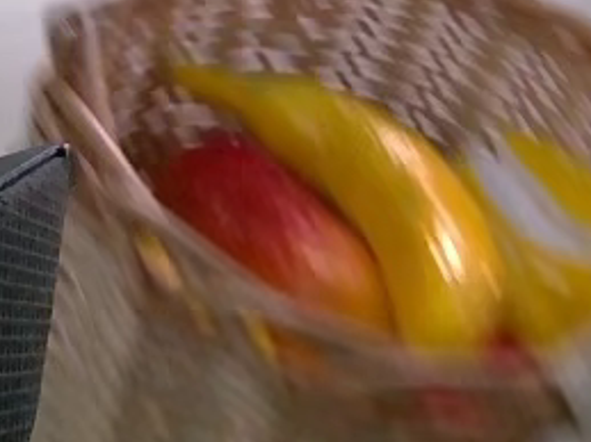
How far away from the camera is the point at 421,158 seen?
0.272 meters

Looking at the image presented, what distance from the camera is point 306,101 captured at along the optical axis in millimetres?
287

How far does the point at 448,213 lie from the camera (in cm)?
26.0

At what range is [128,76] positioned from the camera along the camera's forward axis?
265mm

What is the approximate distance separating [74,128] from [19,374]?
0.114 m

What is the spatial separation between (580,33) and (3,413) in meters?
0.266

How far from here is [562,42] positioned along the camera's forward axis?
1.010ft

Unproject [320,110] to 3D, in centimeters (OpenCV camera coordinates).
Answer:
(0.8, -3.5, 28.3)

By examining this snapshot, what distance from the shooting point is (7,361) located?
0.269ft

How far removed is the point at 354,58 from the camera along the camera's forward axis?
332mm

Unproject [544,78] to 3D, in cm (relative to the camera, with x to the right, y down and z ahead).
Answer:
(8.8, -5.1, 31.6)

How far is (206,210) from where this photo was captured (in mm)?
269

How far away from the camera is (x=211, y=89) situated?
293mm

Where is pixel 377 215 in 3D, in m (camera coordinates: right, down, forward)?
(0.024, -0.002, 0.263)
